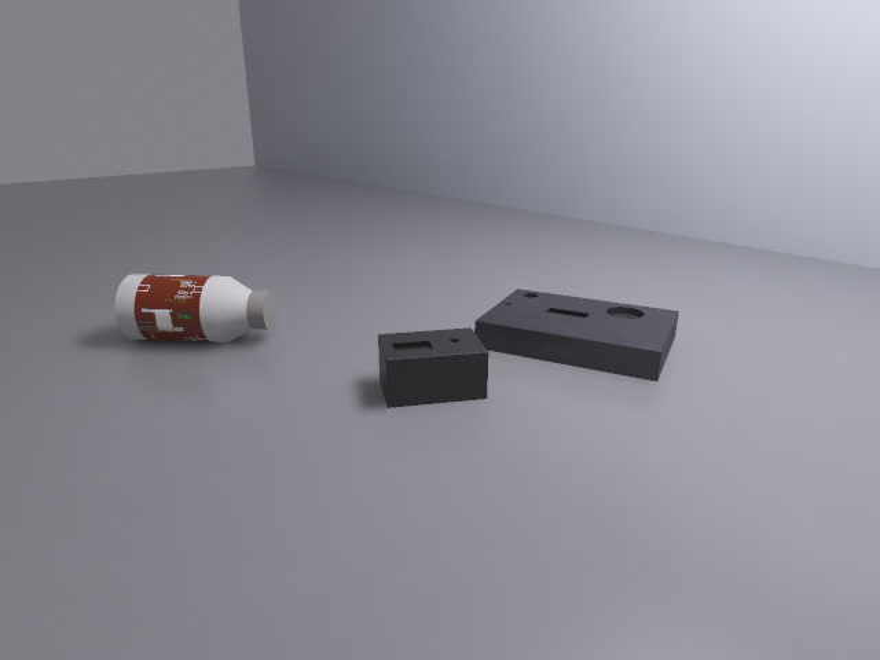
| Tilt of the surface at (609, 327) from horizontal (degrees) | 0 |
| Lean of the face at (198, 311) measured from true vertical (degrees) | 14 |
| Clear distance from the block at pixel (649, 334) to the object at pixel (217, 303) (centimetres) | 16 |
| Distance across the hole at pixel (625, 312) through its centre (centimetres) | 3 |
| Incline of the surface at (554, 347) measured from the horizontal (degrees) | 90 |
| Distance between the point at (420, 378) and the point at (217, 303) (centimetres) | 18 |
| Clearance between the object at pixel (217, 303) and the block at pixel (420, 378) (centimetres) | 11 |
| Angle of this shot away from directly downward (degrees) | 69 |
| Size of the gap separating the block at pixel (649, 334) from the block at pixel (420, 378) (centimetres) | 4 |
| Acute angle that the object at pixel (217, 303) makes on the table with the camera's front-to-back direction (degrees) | 86 |
